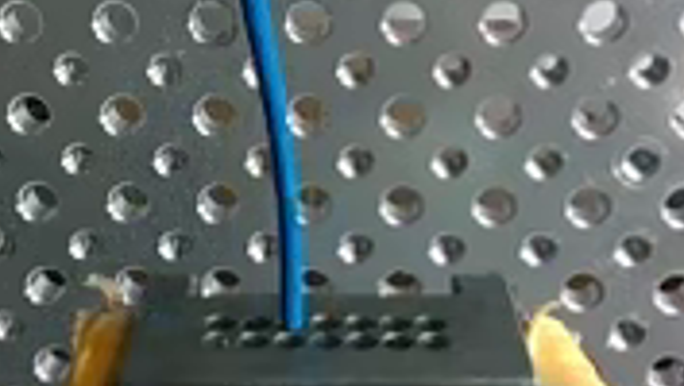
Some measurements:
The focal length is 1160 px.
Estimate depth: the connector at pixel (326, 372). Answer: The depth is 11.7 centimetres.
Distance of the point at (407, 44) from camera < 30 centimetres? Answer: Yes
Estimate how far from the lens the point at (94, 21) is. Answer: About 24.1 centimetres.
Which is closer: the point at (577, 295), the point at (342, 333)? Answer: The point at (342, 333) is the nearer one.
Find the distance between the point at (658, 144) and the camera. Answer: 24.7 centimetres, roughly.
